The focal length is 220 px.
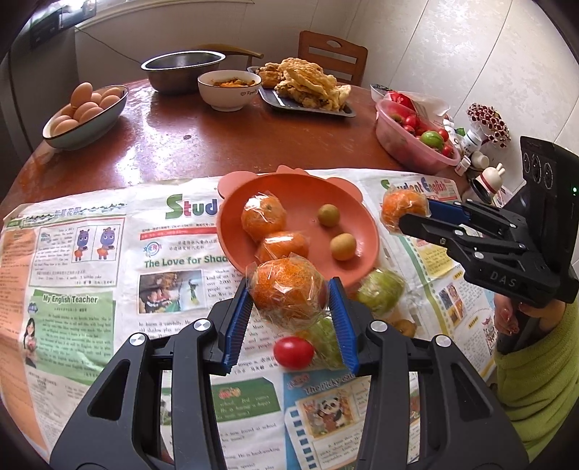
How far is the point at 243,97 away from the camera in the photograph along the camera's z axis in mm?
315

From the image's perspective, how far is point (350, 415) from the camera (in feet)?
0.447

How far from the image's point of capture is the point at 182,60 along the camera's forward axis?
1.223 ft

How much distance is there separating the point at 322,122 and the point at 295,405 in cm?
43.8

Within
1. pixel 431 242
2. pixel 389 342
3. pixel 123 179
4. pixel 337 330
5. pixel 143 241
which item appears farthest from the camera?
pixel 123 179

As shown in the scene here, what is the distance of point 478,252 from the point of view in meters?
0.100

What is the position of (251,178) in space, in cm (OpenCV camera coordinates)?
(-3.9, -5.5, 22.2)

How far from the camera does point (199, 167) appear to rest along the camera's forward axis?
25.4 centimetres

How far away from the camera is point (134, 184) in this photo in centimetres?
21.0

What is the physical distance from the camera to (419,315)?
0.207 metres

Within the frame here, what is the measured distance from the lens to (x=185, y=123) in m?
0.304

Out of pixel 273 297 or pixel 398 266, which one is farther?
pixel 398 266

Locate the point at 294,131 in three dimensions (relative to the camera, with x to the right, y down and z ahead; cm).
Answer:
(0.8, -16.9, 34.9)

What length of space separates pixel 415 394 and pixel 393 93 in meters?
0.582

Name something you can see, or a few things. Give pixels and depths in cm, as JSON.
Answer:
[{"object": "wrapped green fruit", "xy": [380, 289], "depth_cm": 17.1}, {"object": "round brown table", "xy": [224, 145], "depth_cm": 28.8}, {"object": "red cherry tomato", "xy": [293, 353], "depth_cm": 14.1}, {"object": "orange plate", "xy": [308, 203], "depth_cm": 24.7}, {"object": "steel bowl", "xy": [183, 69], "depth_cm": 29.6}, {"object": "white bowl", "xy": [230, 90], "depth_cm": 29.2}]

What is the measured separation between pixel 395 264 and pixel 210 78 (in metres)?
0.439

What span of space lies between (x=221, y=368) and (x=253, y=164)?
25.3 centimetres

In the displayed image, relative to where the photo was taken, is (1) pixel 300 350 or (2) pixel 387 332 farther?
(1) pixel 300 350
